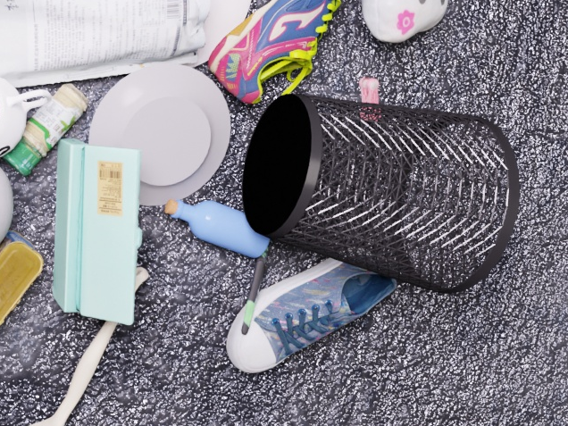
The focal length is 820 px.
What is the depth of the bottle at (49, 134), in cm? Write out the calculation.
Edge pixels: (79, 89), (12, 166)
True size ≈ 11.1 cm
Apparent size = √((79 − 12)² + (166 − 89)²) = 102 px
Distance = focal length × true size ÷ apparent size = 820 × 11.1 ÷ 102 = 89.2 cm
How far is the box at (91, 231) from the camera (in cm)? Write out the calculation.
Edge pixels: (101, 146), (95, 319)
True size ≈ 18.5 cm
Apparent size = √((101 − 95)² + (319 − 146)²) = 173 px
Distance = focal length × true size ÷ apparent size = 820 × 18.5 ÷ 173 = 87.7 cm
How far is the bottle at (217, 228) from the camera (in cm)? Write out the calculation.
Edge pixels: (165, 204), (269, 242)
True size ≈ 13.2 cm
Apparent size = √((269 − 165)² + (242 − 204)²) = 111 px
Distance = focal length × true size ÷ apparent size = 820 × 13.2 ÷ 111 = 97.5 cm
